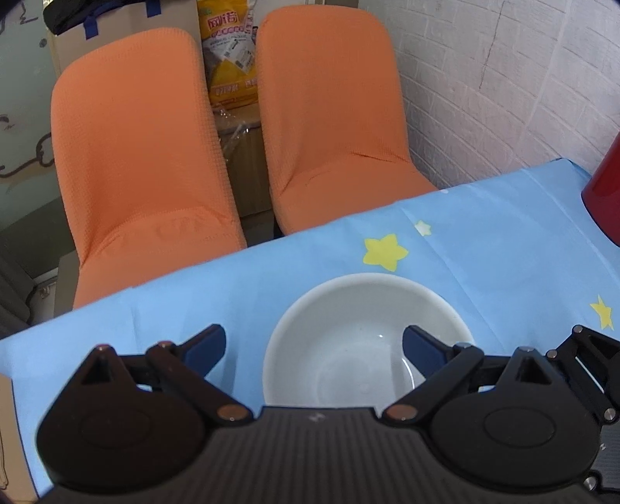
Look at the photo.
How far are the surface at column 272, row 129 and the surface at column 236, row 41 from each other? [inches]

About 17.1 inches apart.

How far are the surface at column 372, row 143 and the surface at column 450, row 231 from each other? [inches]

About 20.5 inches apart.

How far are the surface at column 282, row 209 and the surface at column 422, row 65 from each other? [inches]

About 24.1 inches apart.

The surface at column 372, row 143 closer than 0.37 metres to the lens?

no

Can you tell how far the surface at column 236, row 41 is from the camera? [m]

I'd estimate 0.671 metres.

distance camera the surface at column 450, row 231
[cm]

The surface at column 450, row 231 sits about 25.7 centimetres away.

